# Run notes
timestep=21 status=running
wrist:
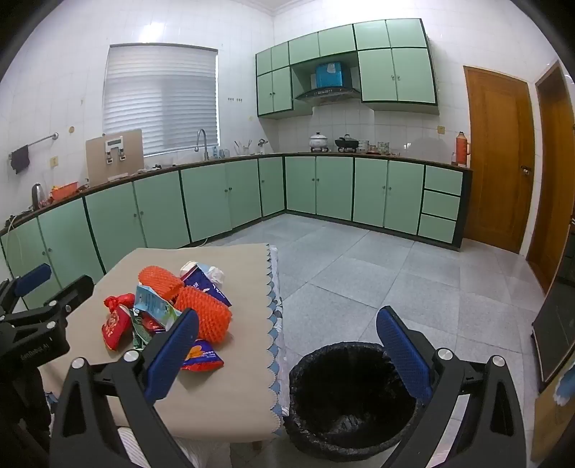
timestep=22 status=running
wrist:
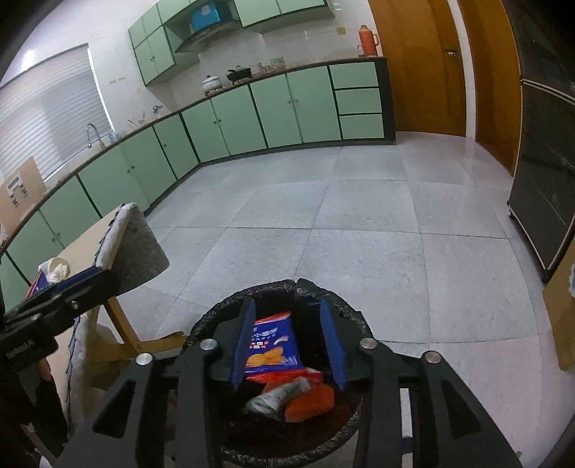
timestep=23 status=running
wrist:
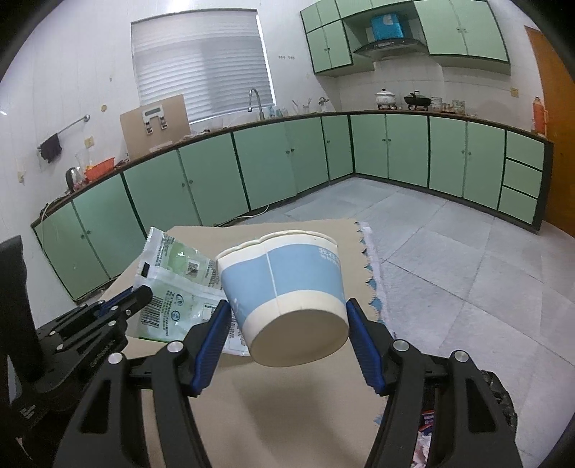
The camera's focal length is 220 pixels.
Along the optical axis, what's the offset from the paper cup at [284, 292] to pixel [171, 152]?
122.6 centimeters
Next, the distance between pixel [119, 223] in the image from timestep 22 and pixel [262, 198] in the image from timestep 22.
106.5 centimeters
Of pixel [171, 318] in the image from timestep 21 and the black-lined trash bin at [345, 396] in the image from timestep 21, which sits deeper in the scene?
the black-lined trash bin at [345, 396] in the image from timestep 21
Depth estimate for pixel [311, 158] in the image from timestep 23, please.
203.8 centimeters
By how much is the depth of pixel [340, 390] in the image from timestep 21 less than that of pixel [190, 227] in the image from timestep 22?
77.8 centimeters
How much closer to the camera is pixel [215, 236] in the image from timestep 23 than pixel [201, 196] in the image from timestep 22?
119.0 centimeters
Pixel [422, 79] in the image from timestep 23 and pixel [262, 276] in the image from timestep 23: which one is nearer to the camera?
pixel [262, 276] in the image from timestep 23
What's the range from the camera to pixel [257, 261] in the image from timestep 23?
10.8 centimeters
